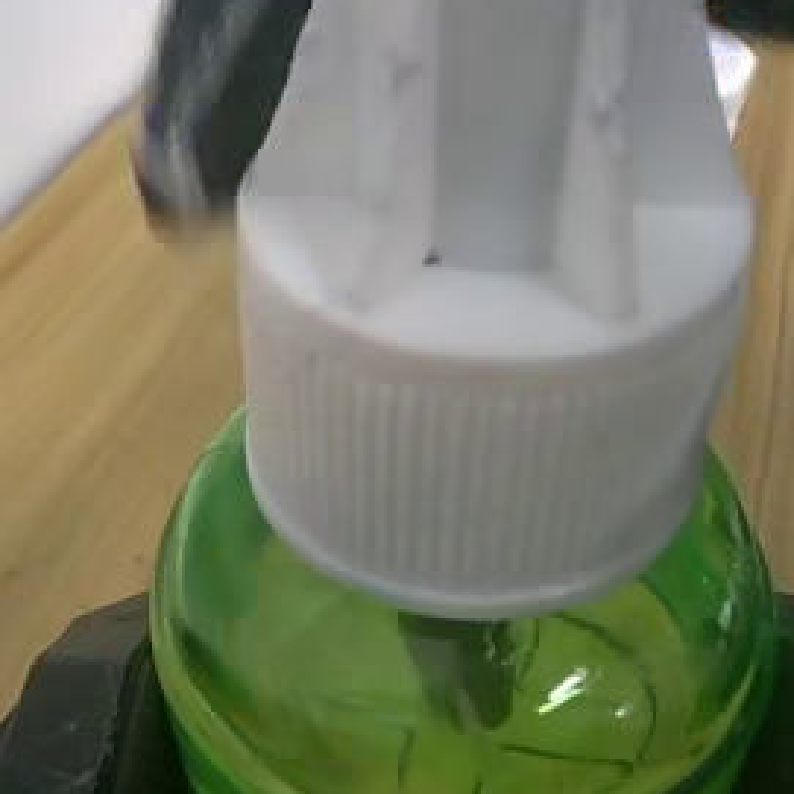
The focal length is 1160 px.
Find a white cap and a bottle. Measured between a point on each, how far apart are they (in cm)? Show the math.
White cap: at (499, 224), depth ≈ 5.5 cm
Bottle: at (464, 599), depth ≈ 6.2 cm
Difference in the image plane ≈ 1.8 cm
Depth difference = 6.2 - 5.5 = 0.7 cm
Straight-line distance = √(difference in the image plane² + depth difference²) = √(1.8² + 0.7²) = 1.9 cm
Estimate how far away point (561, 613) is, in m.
0.066
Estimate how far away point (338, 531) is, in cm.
6.1
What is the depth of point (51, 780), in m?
0.066
